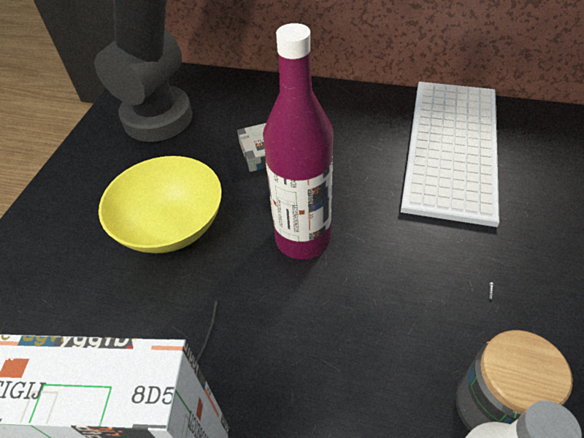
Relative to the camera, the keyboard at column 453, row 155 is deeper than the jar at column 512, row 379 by thirty-one centimetres.
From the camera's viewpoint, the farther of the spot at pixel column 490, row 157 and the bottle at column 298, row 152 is the spot at pixel column 490, row 157.
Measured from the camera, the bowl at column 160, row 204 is seventy centimetres away.
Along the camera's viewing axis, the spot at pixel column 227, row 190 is seventy-two centimetres out.
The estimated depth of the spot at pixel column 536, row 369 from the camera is forty-two centimetres.
